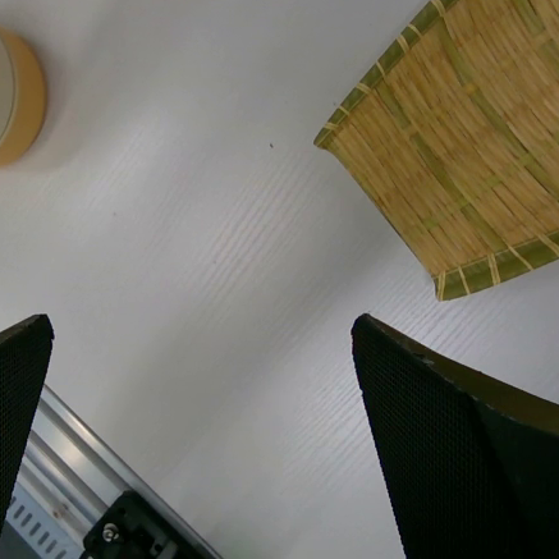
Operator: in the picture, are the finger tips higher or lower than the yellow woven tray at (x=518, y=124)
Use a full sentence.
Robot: The finger tips are lower in the picture.
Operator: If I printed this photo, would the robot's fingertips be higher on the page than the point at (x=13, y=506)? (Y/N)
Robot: Y.
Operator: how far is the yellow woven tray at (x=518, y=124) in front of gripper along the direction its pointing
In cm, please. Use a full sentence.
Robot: The gripper's remaining advance to be level with the yellow woven tray at (x=518, y=124) is 17 cm.
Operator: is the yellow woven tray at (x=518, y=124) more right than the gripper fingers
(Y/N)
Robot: Y
